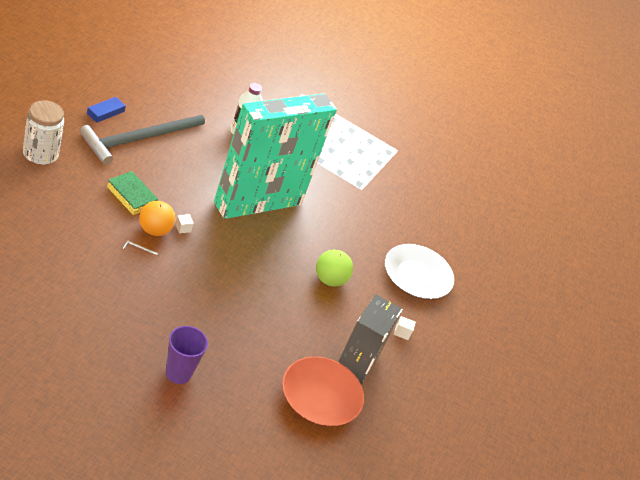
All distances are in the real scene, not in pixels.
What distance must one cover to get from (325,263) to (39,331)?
2.058 ft

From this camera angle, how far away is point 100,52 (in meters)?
2.789

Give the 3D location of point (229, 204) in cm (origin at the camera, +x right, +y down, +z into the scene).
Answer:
(-20.3, -7.9, 246.2)

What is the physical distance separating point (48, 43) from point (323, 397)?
1194 mm

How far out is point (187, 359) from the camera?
2068mm

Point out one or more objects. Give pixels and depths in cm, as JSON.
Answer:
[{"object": "plate", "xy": [419, 271], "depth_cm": 254.7}, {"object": "block", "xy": [106, 109], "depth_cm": 260.9}]

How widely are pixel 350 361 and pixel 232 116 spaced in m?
0.811

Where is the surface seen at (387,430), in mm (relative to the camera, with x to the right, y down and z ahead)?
(135, 381, 2201)

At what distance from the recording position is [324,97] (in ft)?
7.934

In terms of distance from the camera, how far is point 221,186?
8.116ft

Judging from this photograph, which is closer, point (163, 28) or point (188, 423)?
point (188, 423)

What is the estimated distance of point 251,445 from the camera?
82.04 inches

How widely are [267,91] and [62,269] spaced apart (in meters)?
0.856

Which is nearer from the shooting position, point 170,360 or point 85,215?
point 170,360

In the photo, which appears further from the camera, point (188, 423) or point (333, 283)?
point (333, 283)

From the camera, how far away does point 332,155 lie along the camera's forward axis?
2.761m

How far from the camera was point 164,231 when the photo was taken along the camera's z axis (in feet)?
7.759

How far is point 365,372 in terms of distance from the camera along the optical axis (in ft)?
7.345
